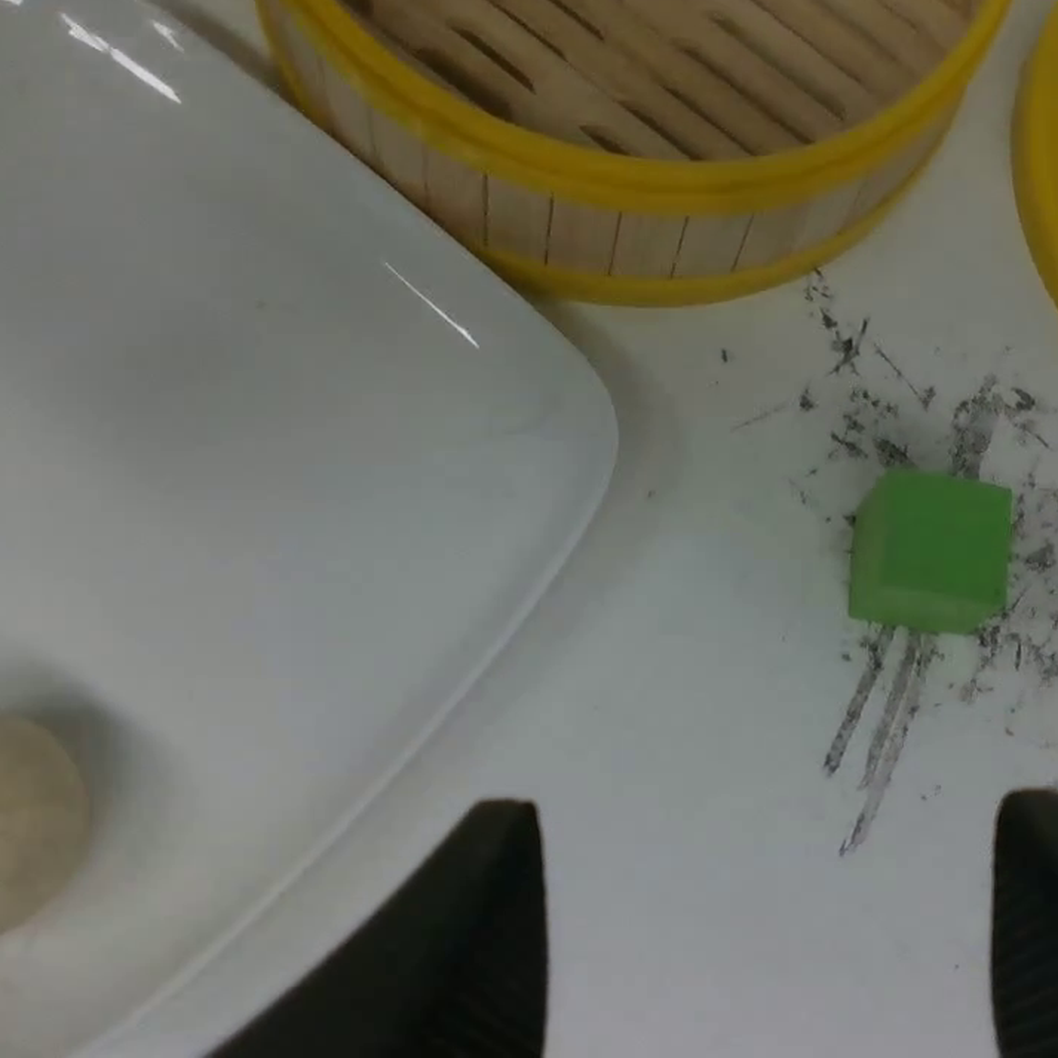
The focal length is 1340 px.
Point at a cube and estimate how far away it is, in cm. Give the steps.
Pixel: (937, 518)
Opposite edges: (853, 544), (1009, 560)
Apparent span = sqrt((1009 - 853)^2 + (560 - 544)^2) = 157 px
Real span ≈ 4.3 cm
Distance = focal length * real span / apparent span = 1340 * 4.3 / 157 = 36.7 cm
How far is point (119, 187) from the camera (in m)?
0.385
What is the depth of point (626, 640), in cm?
37.2
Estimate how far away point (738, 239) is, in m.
0.378
